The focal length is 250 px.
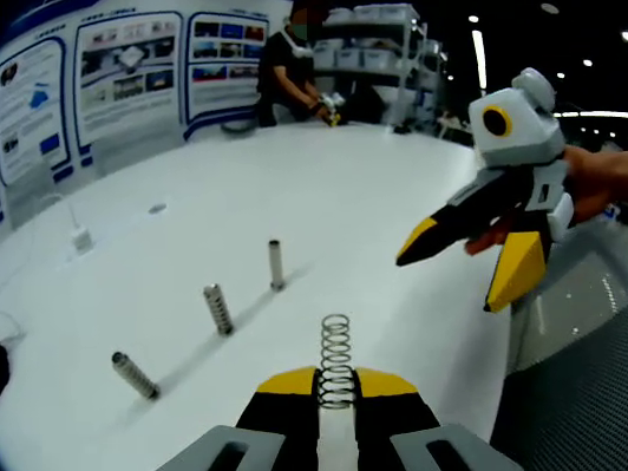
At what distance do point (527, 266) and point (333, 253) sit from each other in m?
0.244

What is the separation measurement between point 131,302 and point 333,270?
25.1 cm

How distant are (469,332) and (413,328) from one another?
65 millimetres

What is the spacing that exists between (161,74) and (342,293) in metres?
2.261

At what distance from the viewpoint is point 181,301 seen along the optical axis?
241 millimetres

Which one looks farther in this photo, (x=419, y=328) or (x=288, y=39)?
(x=288, y=39)

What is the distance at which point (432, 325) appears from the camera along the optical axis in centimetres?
22.3

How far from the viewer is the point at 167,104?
165.1 centimetres

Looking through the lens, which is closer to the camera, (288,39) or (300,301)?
(300,301)

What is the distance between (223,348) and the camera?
198 mm

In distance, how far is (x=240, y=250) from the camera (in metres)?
0.323

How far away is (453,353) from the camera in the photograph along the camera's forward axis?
0.629 feet

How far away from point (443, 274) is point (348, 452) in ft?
0.793

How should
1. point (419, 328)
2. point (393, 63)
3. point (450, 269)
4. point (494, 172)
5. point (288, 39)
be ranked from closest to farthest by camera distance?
point (494, 172) → point (419, 328) → point (450, 269) → point (288, 39) → point (393, 63)

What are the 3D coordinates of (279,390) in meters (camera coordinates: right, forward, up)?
(-0.014, 0.080, -0.057)

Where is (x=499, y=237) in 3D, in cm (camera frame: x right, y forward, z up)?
(16.2, 17.6, 0.1)

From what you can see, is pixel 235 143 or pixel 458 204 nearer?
pixel 458 204

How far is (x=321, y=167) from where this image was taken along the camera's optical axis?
645 millimetres

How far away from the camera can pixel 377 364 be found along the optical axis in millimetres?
190

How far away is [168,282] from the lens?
265mm

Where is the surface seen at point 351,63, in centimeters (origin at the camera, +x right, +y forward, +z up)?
(35.6, 216.8, 182.6)

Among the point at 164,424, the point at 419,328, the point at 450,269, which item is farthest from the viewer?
the point at 450,269

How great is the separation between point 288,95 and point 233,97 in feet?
4.049
